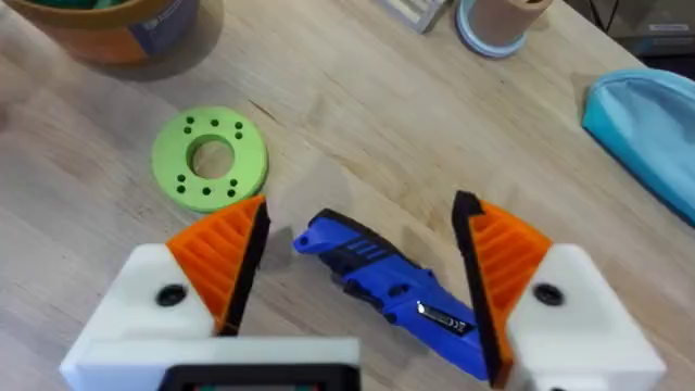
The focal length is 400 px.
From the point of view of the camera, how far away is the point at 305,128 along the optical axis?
0.362m

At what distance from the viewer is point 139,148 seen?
0.329 metres

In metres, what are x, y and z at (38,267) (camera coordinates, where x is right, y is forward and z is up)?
(-0.236, 0.299, -0.059)

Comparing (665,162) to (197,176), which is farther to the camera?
(665,162)

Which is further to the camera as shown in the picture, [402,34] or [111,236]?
[402,34]

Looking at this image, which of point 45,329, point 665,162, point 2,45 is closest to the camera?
point 45,329

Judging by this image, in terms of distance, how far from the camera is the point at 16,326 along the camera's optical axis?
0.949 ft

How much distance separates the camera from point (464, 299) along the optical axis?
1.192ft

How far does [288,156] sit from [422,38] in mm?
187

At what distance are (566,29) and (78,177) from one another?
0.506 m

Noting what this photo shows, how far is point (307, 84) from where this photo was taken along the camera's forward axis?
1.215 ft

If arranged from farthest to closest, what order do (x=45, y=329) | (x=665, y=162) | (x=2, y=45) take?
(x=665, y=162) → (x=2, y=45) → (x=45, y=329)

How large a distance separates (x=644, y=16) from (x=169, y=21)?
1.221 meters

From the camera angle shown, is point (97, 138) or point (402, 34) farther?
point (402, 34)

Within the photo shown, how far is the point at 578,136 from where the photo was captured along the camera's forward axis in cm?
42.3

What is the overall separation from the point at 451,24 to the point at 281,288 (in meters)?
0.314

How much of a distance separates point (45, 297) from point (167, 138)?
14.8cm

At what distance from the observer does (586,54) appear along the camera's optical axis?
1.461 feet

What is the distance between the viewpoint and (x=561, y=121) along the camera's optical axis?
42.2cm

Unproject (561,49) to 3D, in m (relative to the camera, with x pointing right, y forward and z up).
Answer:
(0.232, 0.439, 0.156)

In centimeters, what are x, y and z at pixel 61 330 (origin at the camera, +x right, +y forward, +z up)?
(-21.6, 29.4, -10.5)

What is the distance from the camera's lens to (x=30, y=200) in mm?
306

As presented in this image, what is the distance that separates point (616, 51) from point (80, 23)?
52.0cm
